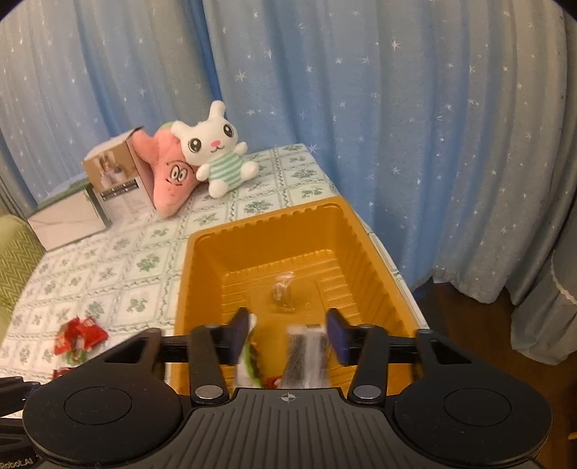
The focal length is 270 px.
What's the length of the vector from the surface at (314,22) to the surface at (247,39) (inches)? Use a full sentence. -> The Euclidean distance from the surface at (314,22) to the surface at (247,39) measures 7.0in.
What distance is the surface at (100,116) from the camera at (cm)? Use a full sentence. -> The camera is separated from the surface at (100,116) by 68.7cm.
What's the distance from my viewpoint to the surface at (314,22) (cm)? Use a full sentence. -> The distance between the lens and the surface at (314,22) is 49.8cm.
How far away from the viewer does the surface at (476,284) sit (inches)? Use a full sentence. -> Measured from the camera, the surface at (476,284) is 37.9in away.
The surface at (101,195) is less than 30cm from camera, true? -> No.
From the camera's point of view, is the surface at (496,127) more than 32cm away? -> Yes.
